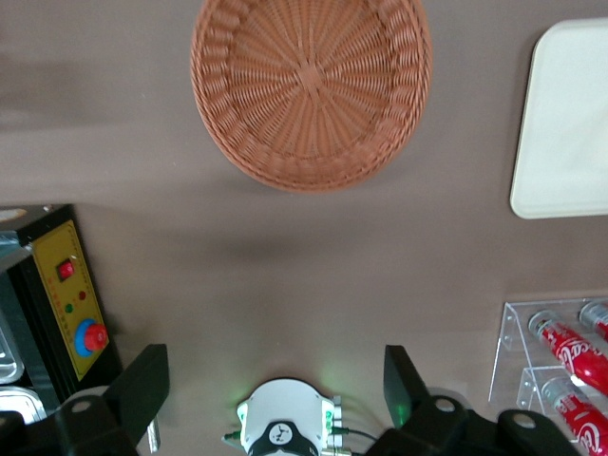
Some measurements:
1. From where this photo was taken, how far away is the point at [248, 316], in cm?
64.7
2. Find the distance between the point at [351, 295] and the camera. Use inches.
24.9
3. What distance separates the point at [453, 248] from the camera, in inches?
23.5
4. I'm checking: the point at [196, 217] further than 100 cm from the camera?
nope
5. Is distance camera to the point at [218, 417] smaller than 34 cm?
nope
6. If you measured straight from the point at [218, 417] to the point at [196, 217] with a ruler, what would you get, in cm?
42.9
